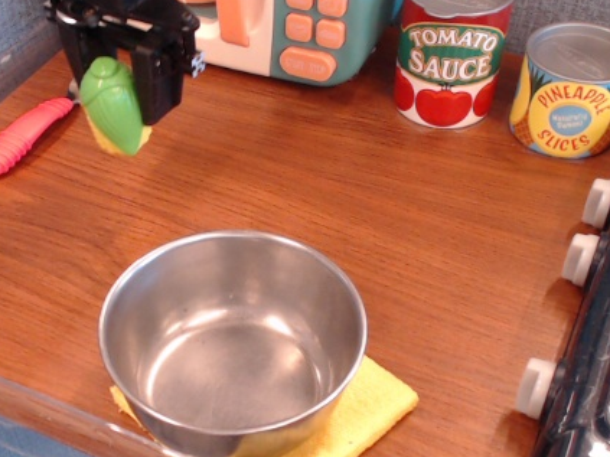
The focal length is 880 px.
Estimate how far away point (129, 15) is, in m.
0.432
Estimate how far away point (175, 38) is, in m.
0.445
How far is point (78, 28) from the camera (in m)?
0.462
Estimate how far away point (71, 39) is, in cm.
46.5
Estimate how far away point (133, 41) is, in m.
0.451
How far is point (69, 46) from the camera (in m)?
0.470
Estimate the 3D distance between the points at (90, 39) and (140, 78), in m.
0.045
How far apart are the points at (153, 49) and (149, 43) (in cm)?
0.5
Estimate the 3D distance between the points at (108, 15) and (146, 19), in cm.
2.2
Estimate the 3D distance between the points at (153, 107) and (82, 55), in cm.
5.1
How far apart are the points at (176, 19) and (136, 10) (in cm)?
2.2
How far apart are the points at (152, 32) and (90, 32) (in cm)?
4.6
